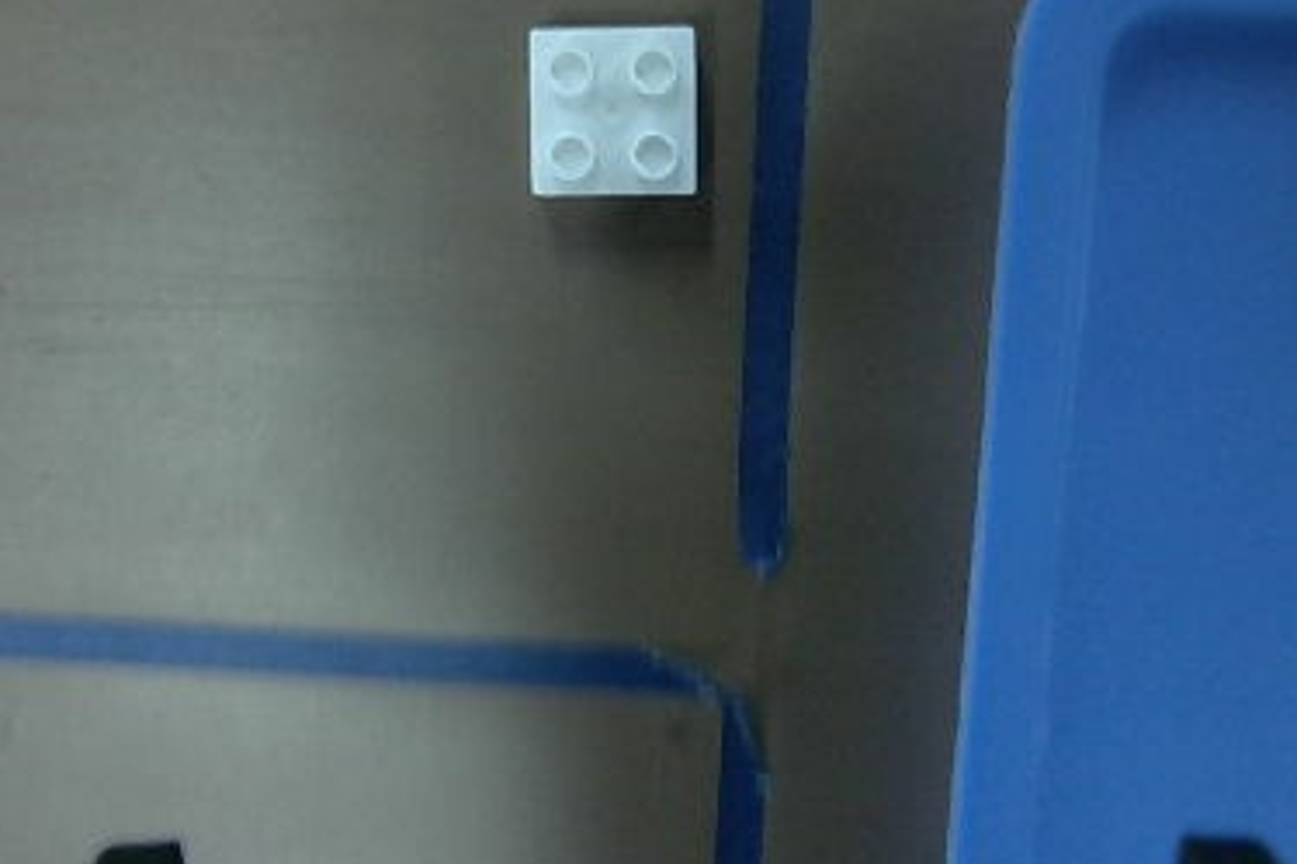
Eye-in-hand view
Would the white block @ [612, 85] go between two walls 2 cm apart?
no

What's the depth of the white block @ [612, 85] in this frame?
317 mm

